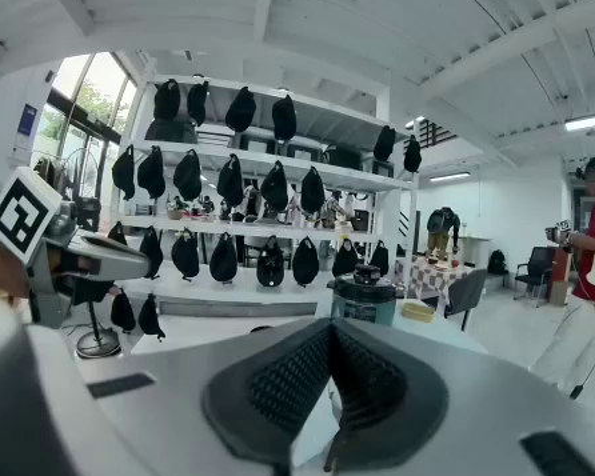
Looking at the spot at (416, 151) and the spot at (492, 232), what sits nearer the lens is the spot at (416, 151).
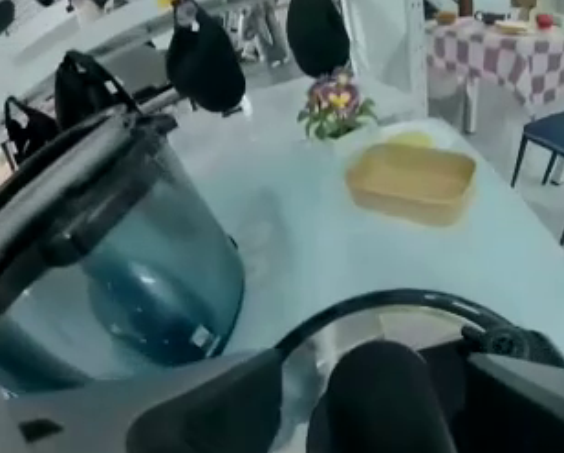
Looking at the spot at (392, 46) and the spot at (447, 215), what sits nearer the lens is the spot at (447, 215).
